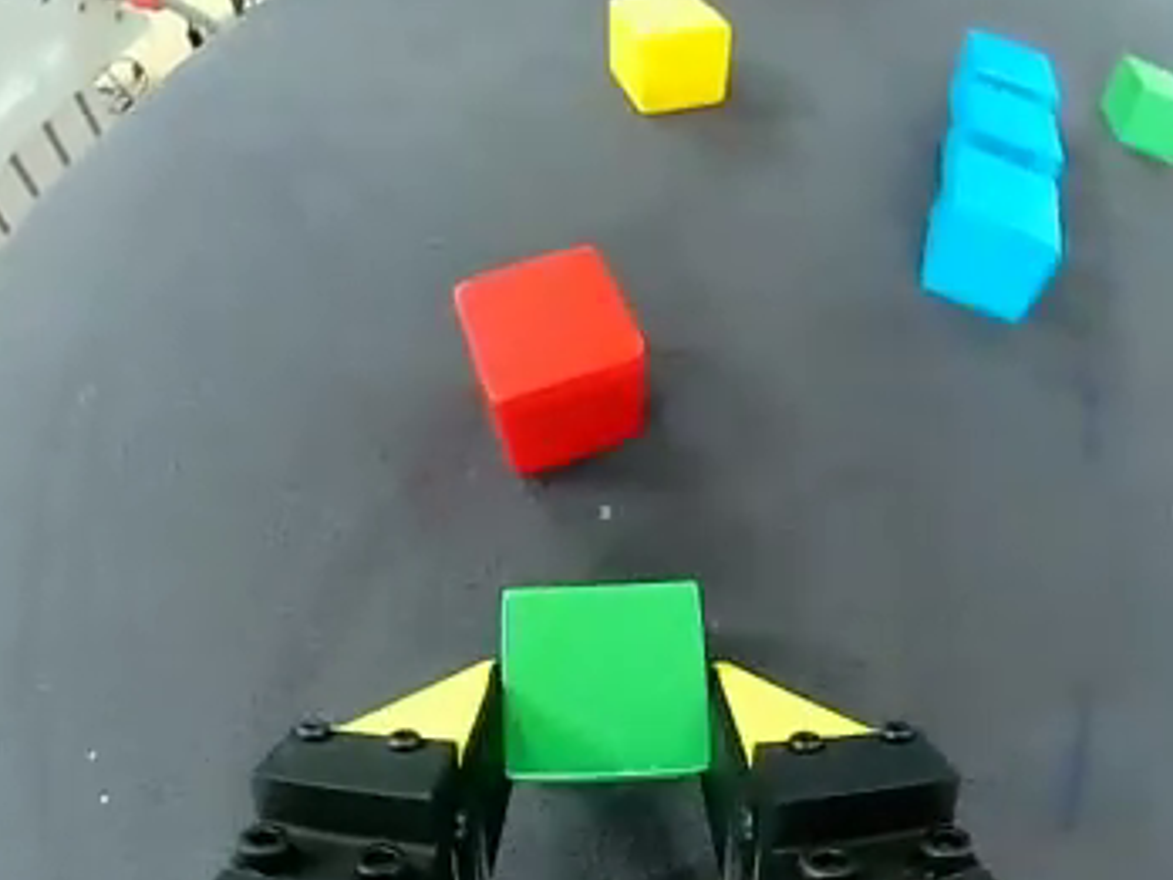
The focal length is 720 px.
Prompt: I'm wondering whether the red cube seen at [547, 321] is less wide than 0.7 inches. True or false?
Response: False.

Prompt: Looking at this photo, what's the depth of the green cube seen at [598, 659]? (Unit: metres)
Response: Its depth is about 0.093 metres.

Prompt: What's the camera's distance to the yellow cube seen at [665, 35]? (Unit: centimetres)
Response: Maybe 19.5 centimetres.

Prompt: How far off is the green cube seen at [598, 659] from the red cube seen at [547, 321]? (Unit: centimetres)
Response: Somewhere around 6.4 centimetres.

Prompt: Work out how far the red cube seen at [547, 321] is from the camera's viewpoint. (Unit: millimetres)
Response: Roughly 131 millimetres from the viewpoint.

